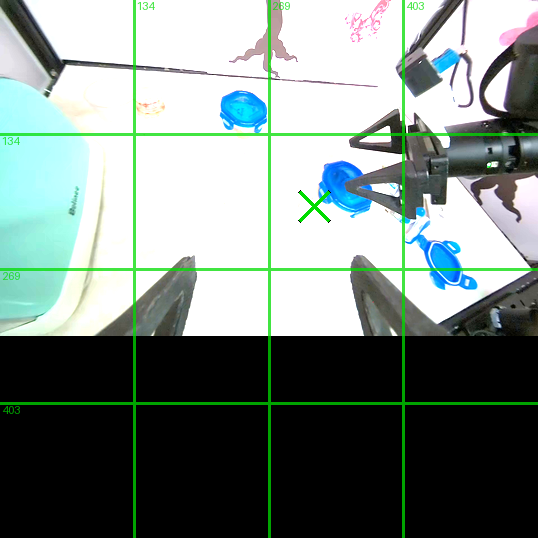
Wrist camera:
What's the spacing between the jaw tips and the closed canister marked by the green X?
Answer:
25.4 cm
